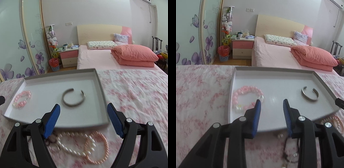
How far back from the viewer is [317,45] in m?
2.133

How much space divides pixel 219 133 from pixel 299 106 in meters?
0.223

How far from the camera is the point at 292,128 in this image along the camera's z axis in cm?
6.6

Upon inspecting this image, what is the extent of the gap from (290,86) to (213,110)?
0.807ft

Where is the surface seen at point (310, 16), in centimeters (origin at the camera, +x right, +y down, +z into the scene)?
(123.7, -176.3, 155.3)

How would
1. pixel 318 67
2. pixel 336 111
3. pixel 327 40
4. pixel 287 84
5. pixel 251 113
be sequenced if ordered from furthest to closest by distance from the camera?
pixel 327 40 > pixel 318 67 > pixel 287 84 > pixel 336 111 > pixel 251 113

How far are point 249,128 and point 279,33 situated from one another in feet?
7.187

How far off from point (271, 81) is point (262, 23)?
6.266ft

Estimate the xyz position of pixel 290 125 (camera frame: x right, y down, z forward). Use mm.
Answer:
(27, 39, 72)

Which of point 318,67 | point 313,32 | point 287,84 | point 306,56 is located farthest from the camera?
point 313,32

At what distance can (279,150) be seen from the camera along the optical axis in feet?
0.460

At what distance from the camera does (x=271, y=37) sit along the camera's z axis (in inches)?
64.76

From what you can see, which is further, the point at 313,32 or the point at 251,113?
the point at 313,32

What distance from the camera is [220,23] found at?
5.008 ft

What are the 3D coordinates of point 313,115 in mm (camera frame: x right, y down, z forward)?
(146, 91, 205)

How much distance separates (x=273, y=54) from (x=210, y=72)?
1.083m

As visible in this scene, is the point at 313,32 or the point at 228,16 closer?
the point at 228,16

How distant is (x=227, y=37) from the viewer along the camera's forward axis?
1.645 meters

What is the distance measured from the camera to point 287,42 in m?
1.572

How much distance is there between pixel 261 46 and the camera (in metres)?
1.414

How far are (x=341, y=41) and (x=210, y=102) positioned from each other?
3354mm

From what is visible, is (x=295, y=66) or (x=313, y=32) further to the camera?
(x=313, y=32)

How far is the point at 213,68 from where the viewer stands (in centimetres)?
31.8
